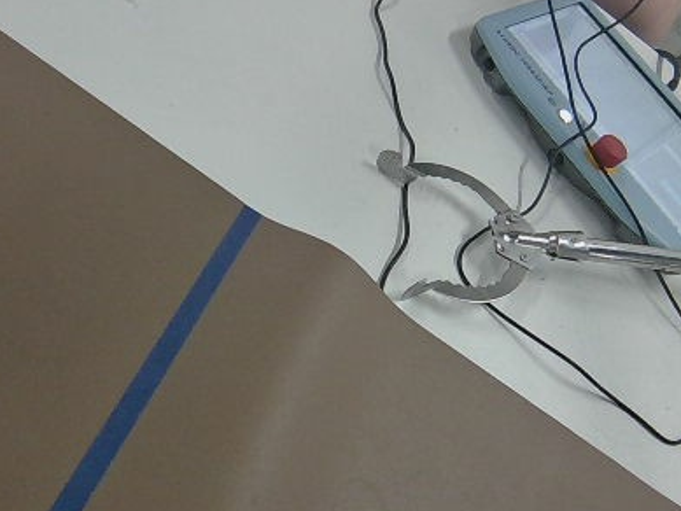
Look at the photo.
Query: Depth of the surface at x=671, y=165 from the viewer? Answer in a sentence.
Result: The camera sees the surface at x=671, y=165 at a depth of 813 millimeters.
Query: Of the two, the surface at x=387, y=20 and the surface at x=228, y=489, which is closest to the camera? Answer in a sentence.
Result: Looking at the surface at x=387, y=20 and the surface at x=228, y=489, the camera sits closer to the surface at x=228, y=489.
Query: Please report the distance between the lens and the surface at x=23, y=224. Answer in a sentence.
Result: The surface at x=23, y=224 sits 336 millimeters from the camera.
Query: Depth of the surface at x=545, y=287 from the viewer? Answer in a sentence.
Result: The camera is separated from the surface at x=545, y=287 by 669 millimeters.
Query: How far away from the viewer does the surface at x=37, y=415 sit? Answer in a sentence.
Result: The z-distance from the camera to the surface at x=37, y=415 is 299 millimeters.
Query: How long would a straight line from the surface at x=51, y=368 to the surface at x=671, y=165 be? Answer in a sentence.
Result: The distance separating the surface at x=51, y=368 and the surface at x=671, y=165 is roughly 676 millimeters.
Query: Work out how far the surface at x=51, y=368 is from the camera's viewpoint. Answer in a sentence.
Result: The camera is separated from the surface at x=51, y=368 by 310 millimeters.
